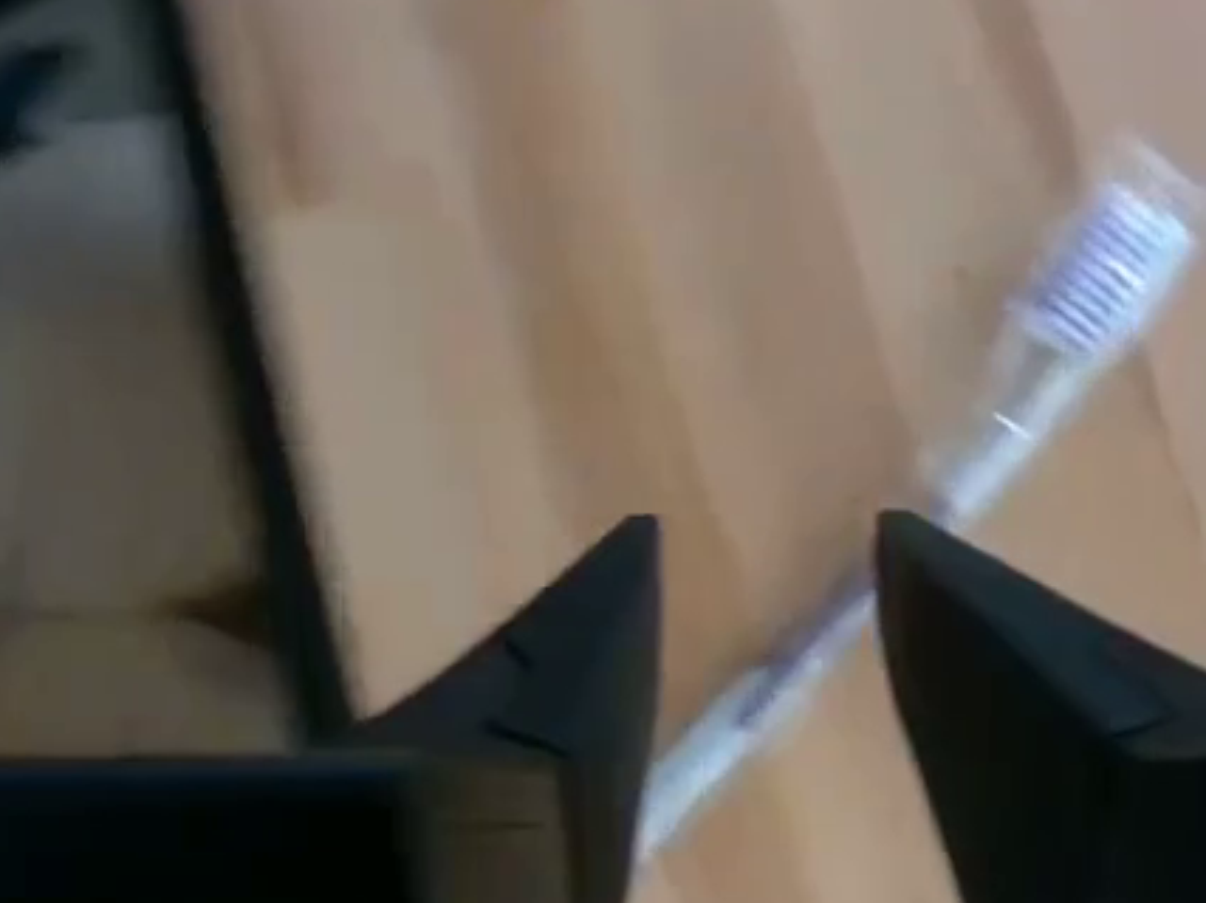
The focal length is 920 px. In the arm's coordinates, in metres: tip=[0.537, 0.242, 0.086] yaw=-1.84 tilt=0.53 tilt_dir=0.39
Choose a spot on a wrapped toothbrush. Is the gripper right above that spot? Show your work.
Wrapped toothbrush: at (1001, 441)
Where the gripper would land: (888, 515)
Error right in the picture ≈ 0.022 m
Error up in the picture ≈ 0.015 m
Picture right, in the arm's axes = (cos(yaw), sin(yaw)) = (cos(-1.84), sin(-1.84)) = (-0.266, -0.964)
Picture up, in the arm's axes = (-sin(yaw), cos(yaw)) = (0.964, -0.266)
Move = error right * picture right + error up * picture up = 0.022 * (-0.266, -0.964) + 0.015 * (0.964, -0.266) = (0.009, -0.025) m
Goal = tip + move = (0.537, 0.242) + (0.009, -0.025) = (0.546, 0.217) m
Distance to move = sqrt(0.009^2 + (-0.025)^2) = 0.027 m
Lined up (within 0.02 m)? 0.027 >= 0.02, so no
